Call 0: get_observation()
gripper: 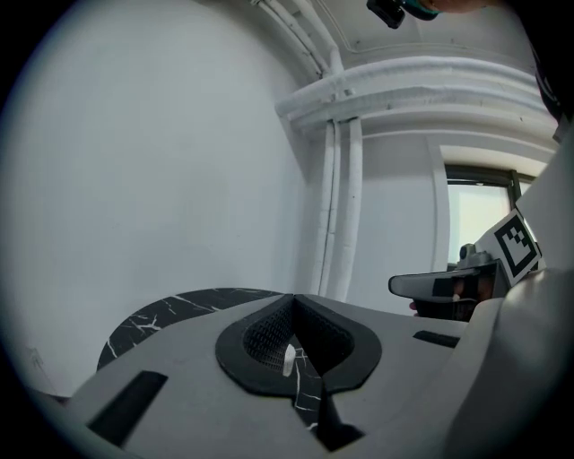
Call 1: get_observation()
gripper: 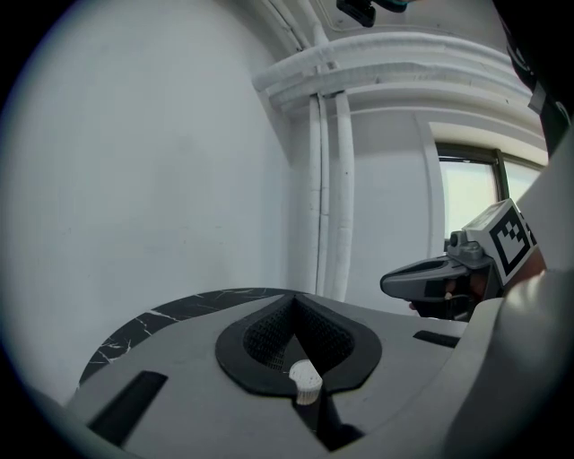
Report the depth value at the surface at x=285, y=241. 41.0 inches
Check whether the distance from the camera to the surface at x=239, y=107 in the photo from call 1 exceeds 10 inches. yes
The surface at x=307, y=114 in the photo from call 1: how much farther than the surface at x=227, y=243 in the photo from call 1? 13.3 inches
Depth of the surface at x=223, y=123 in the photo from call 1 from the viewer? 20.9 inches
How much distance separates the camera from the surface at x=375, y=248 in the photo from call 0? 32.6 inches
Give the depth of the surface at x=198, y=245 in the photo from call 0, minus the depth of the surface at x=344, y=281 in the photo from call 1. -5.9 inches
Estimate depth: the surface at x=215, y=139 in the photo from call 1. 20.2 inches
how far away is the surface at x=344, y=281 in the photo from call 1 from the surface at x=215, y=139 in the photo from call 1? 39.1 inches
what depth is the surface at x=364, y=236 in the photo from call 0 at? 34.6 inches
